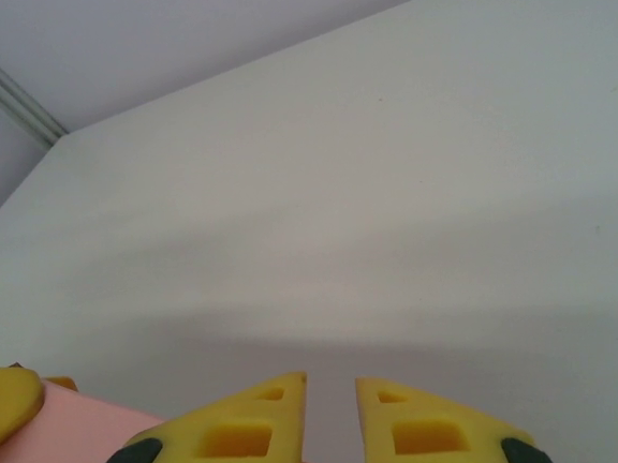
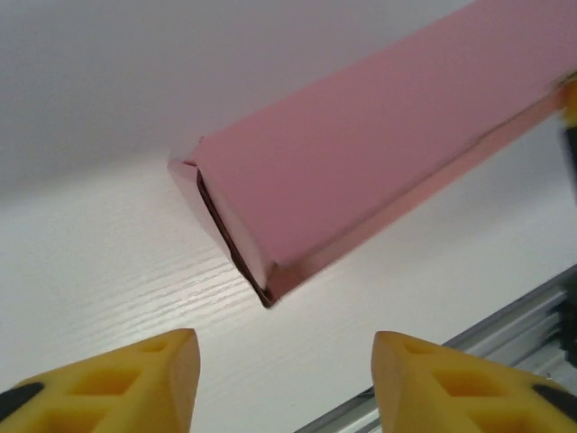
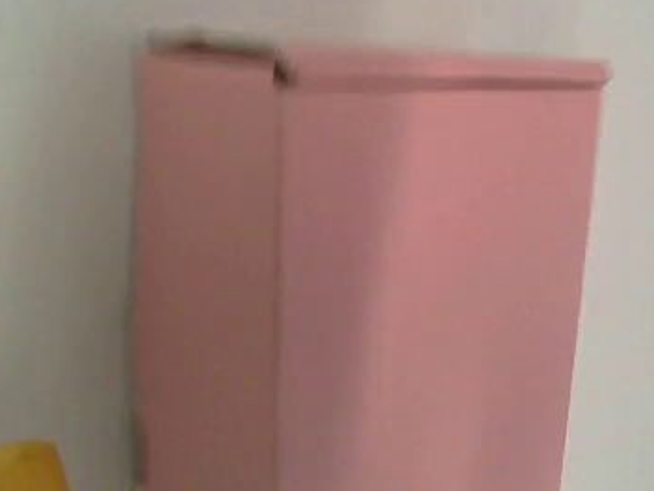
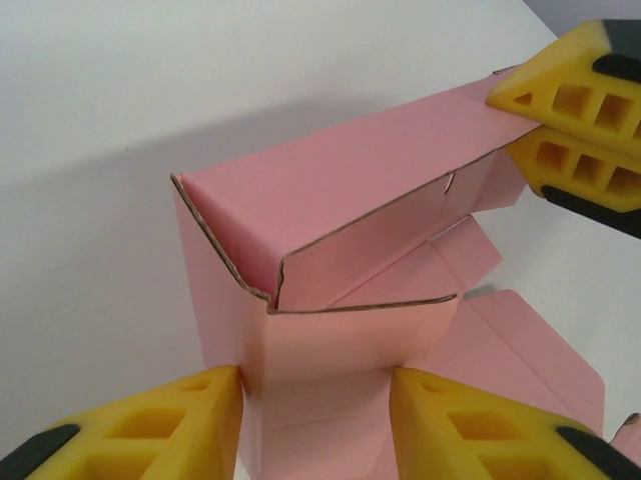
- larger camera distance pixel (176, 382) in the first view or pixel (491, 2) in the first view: Pixel (491, 2) in the first view
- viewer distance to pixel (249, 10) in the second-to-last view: 15.1 centimeters
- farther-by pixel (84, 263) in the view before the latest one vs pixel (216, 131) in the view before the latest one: 2.3 centimeters
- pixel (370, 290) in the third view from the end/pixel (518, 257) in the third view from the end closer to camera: Pixel (370, 290) in the third view from the end
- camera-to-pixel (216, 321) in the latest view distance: 9.8 centimeters
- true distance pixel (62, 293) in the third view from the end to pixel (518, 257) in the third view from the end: 32.8 centimeters
